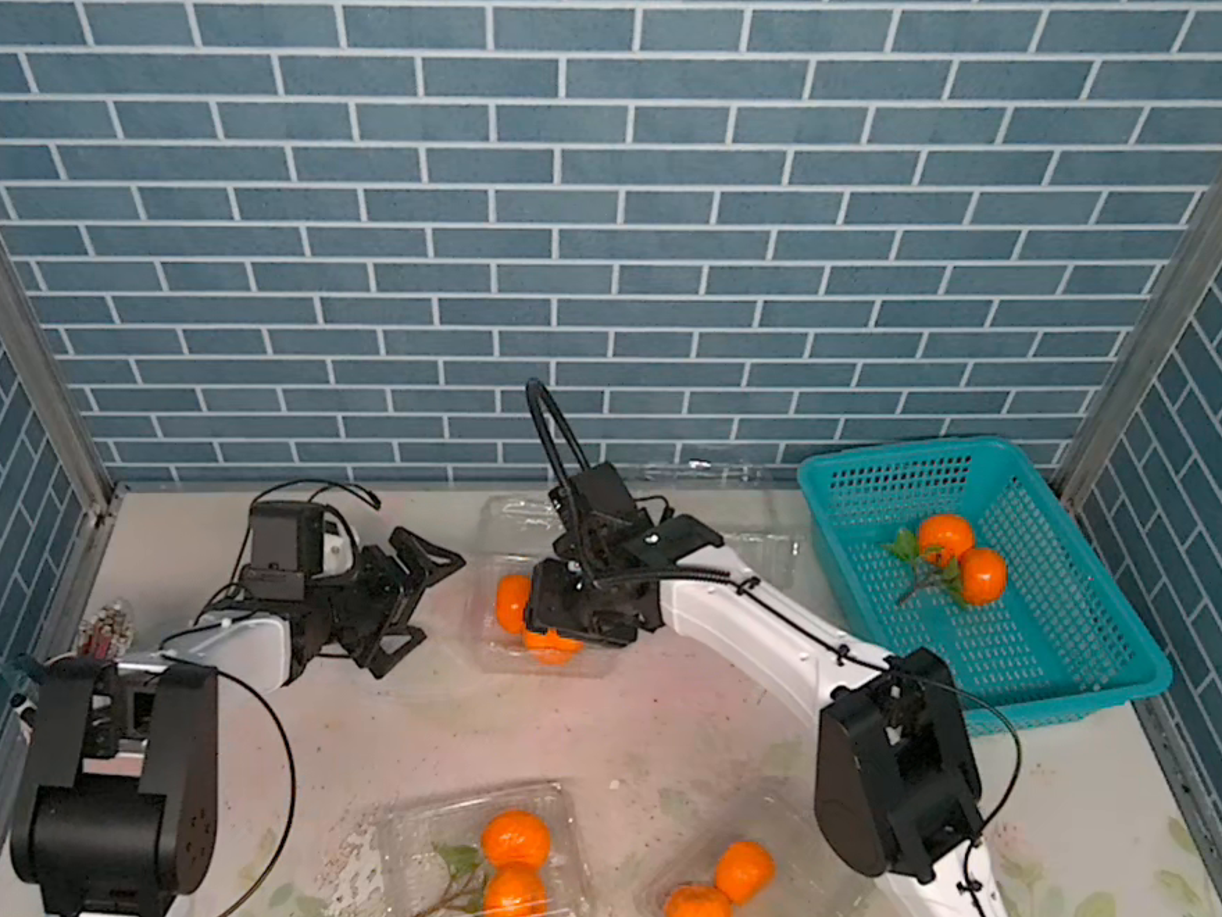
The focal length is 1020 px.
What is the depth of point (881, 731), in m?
0.626
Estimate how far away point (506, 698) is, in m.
1.058
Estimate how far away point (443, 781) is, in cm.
98.9
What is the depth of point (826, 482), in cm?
114.2
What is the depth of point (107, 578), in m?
1.153
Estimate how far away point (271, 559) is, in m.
0.826
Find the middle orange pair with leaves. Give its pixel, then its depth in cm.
(942, 539), 112.9 cm
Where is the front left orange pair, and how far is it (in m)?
(501, 880), 0.866 m
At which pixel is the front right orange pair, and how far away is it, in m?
(700, 913), 0.853 m
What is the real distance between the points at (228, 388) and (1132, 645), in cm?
98.2
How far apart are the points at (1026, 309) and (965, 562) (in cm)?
27.4
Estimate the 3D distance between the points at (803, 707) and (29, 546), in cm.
87.4
